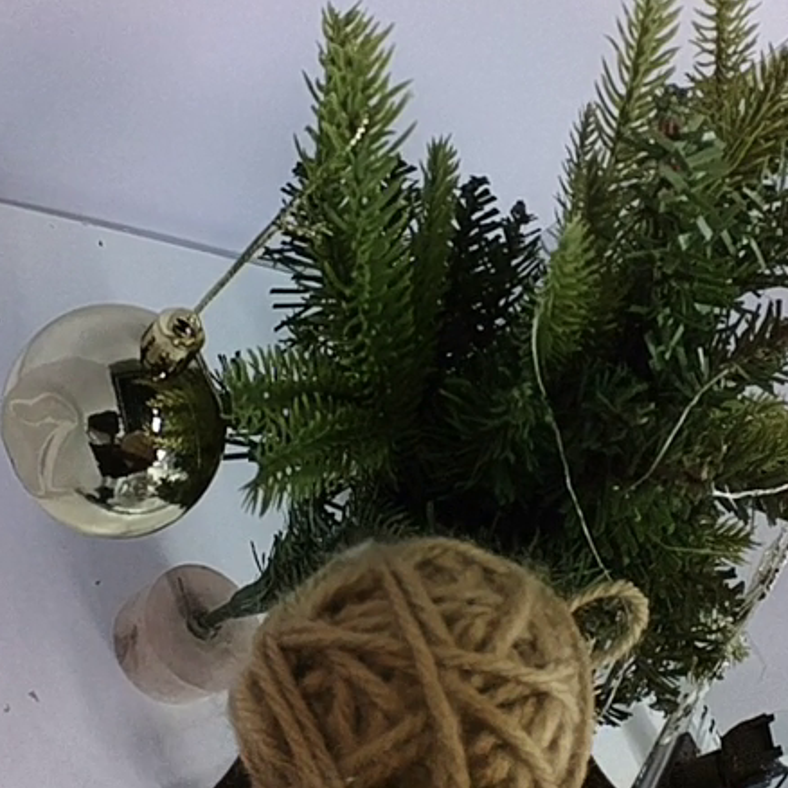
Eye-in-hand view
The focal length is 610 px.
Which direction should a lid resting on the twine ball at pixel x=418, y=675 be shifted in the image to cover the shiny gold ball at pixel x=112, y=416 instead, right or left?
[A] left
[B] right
A
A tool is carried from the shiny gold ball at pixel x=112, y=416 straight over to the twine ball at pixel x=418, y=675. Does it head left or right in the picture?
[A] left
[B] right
B
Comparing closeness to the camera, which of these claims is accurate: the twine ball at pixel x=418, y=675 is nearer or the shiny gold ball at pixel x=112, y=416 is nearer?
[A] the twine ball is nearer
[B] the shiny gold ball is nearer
A
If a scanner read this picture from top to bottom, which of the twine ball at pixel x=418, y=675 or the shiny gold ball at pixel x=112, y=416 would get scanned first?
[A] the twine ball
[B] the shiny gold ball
B
